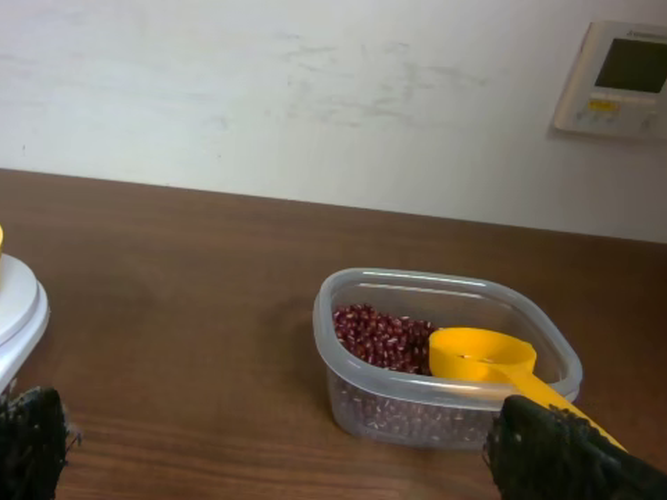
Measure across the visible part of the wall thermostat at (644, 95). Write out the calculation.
Real size ≈ 12.7 cm
Edge pixels: (640, 136), (652, 27)
Apparent size = √((652 − 640)² + (136 − 27)²) = 110 px
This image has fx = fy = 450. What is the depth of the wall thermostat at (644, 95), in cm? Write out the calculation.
Distance from the camera = focal length × real size / apparent size = 450 × 12.7 / 110 = 52.0 cm
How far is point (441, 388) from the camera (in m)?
0.244
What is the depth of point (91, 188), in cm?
59.6
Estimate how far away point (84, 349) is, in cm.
34.2
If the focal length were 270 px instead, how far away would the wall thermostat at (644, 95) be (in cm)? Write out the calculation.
Distance from the camera = focal length × real size / apparent size = 270 × 12.7 / 110 = 31.2 cm
